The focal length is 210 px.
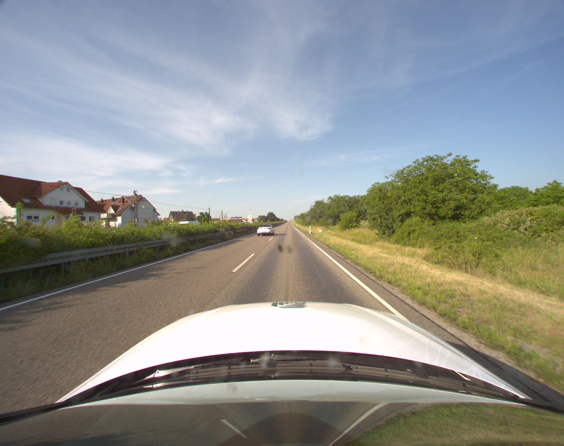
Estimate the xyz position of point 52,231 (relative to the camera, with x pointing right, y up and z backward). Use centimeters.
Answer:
(-661, -27, -597)

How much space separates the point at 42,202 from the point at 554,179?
89.2 meters

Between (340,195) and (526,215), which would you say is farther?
(340,195)

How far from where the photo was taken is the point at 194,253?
1111 centimetres

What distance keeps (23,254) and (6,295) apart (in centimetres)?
89

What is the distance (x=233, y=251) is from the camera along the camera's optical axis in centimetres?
1186

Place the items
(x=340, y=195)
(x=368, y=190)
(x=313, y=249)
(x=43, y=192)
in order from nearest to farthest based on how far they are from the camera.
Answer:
(x=313, y=249) → (x=43, y=192) → (x=368, y=190) → (x=340, y=195)

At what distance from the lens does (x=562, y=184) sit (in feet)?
122

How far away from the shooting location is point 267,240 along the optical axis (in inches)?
731

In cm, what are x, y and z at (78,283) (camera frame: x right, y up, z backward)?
(-558, -164, -567)

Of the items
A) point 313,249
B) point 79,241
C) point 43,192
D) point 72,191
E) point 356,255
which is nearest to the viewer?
point 79,241

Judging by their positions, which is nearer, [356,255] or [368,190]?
[356,255]

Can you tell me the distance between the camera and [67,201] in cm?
3962

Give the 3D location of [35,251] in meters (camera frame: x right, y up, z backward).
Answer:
(-6.20, -0.73, -5.23)

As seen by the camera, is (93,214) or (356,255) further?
(93,214)

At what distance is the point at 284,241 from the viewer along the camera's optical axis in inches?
705

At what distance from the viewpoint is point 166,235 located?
11.4m

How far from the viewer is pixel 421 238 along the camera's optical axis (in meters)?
16.3

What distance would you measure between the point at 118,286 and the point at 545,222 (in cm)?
2322

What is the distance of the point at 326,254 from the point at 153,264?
7397 millimetres

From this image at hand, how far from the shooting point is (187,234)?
13.3 meters

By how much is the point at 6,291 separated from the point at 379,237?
23627 mm

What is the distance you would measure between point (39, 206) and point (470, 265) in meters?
55.3
